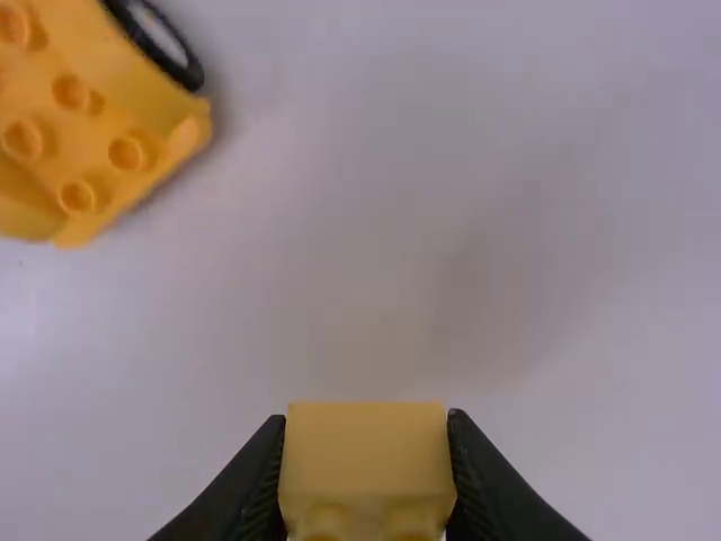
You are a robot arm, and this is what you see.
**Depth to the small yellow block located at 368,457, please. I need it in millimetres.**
That's 80 millimetres.

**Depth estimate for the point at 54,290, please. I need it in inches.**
I'd estimate 5.3 inches.

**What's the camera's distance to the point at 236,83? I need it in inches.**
4.5 inches from the camera.

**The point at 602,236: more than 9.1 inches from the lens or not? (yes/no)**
No

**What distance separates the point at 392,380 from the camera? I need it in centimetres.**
14.5 centimetres.

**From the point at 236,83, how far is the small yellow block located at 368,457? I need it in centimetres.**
About 9.5 centimetres.

